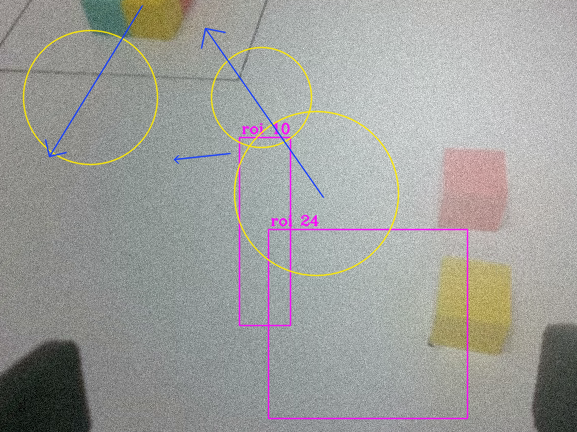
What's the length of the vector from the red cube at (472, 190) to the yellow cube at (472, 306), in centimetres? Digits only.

8.6

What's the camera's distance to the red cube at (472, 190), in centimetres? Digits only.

40.5

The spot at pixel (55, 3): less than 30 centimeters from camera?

Nope.

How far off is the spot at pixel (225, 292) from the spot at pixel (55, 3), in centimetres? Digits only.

41.4

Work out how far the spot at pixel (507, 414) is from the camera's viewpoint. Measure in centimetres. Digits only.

35.5

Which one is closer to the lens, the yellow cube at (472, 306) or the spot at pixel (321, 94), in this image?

yellow cube at (472, 306)

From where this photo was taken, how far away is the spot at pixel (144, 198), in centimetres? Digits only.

47.6

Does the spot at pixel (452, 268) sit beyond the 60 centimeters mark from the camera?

Nope.

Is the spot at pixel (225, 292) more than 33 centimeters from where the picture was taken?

Yep.

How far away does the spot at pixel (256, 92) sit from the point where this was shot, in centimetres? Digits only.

54.3

